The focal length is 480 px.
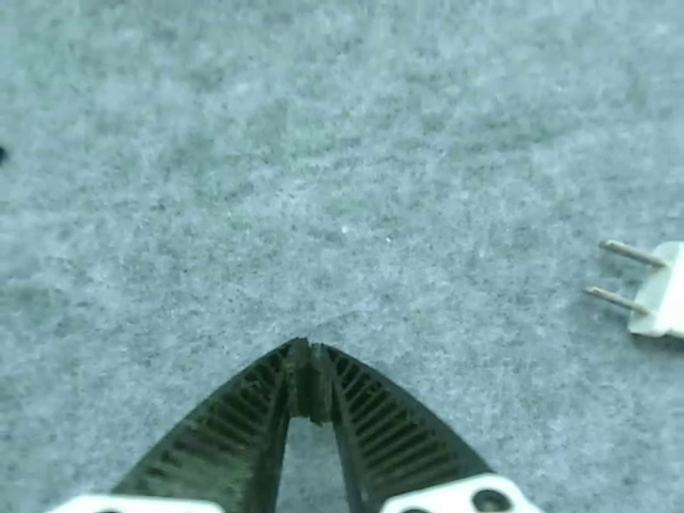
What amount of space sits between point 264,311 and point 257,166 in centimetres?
4.1

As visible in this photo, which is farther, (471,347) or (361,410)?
(471,347)

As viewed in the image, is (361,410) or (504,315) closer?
(361,410)

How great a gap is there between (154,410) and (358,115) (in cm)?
9.9

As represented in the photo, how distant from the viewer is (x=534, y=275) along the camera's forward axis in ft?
0.422

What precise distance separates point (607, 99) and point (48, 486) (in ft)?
0.612

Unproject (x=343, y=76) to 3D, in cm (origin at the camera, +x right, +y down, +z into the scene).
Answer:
(-0.3, -5.0, 13.4)

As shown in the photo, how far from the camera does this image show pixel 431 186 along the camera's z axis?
131mm

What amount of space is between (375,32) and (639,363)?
11.4 centimetres

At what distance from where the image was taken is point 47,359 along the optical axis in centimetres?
13.6

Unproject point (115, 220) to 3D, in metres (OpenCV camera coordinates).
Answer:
(-0.067, -0.010, 0.136)

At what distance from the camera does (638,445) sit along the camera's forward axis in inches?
4.96

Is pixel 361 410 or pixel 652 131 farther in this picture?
pixel 652 131

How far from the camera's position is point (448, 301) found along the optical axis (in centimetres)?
13.0

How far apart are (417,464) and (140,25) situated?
137 millimetres

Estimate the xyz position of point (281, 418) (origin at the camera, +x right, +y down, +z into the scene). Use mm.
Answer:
(-15, 34, 101)

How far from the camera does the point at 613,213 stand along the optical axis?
12.8cm

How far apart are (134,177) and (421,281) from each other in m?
0.086

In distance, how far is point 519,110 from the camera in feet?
0.429

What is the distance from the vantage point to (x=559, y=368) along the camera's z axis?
0.419 feet

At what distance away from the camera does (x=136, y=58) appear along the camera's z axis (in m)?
0.138
